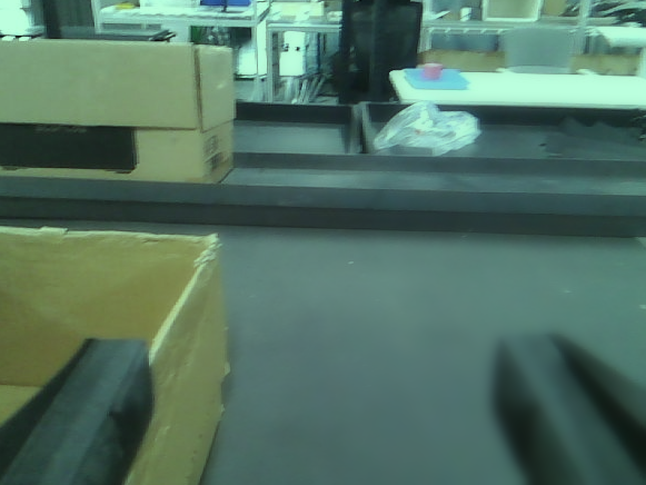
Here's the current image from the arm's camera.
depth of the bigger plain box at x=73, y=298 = 0.51 meters.
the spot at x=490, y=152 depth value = 1.58 meters.
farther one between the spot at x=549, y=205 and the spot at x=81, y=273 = The spot at x=549, y=205.
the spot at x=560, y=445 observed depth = 0.08 meters.
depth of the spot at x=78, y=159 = 0.88 meters.
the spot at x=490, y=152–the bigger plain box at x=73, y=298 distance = 1.32 meters.
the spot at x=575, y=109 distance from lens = 1.86 meters.
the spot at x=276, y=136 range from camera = 1.68 meters.
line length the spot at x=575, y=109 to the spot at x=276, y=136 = 1.01 meters.
